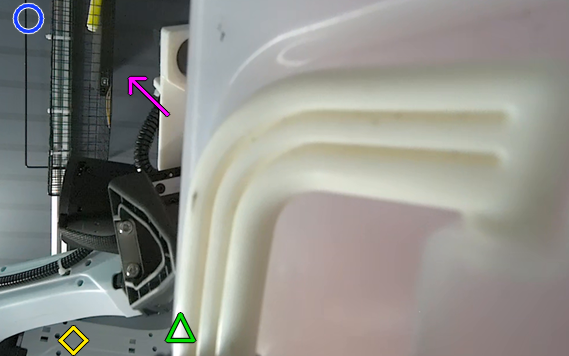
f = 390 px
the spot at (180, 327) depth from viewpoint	82 mm.
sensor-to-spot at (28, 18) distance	607 mm.
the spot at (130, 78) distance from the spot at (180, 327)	694 mm.
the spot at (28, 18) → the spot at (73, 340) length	519 mm.
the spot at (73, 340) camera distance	429 mm.
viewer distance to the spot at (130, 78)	688 mm.
